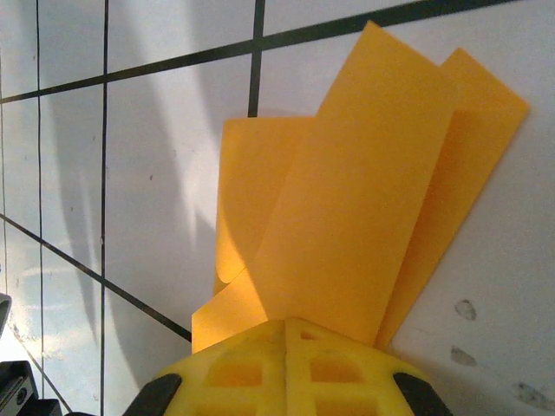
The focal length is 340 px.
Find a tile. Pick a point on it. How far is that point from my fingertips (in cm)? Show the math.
Where the fingertips would meet: pixel (284, 337), depth ≈ 9.3 cm
Tile: pixel (72, 113), depth ≈ 18.9 cm
Ahead = object depth - fingertip depth = 18.9 - 9.3 = 9.6 cm
Right of the fingertips ≈ -11.6 cm
Down from the fingertips ≈ -8.9 cm
Total distance = √(ahead² + right² + down²) = √(9.6² + (-11.6)² + (-8.9)²) = 17.5 cm
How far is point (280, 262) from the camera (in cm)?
8.2
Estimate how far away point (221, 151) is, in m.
0.108
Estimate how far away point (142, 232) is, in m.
0.146
